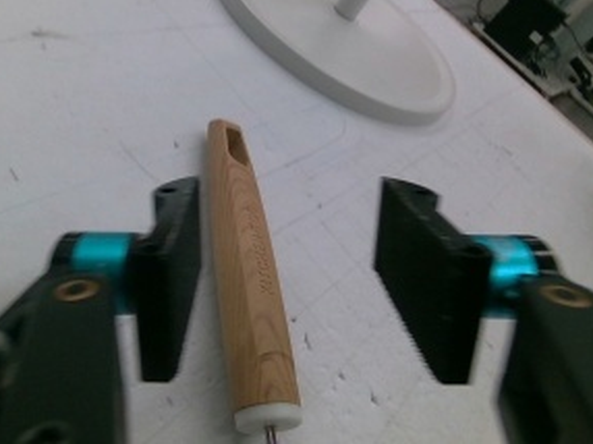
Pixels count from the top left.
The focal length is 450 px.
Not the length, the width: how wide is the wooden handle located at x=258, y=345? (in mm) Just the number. 19
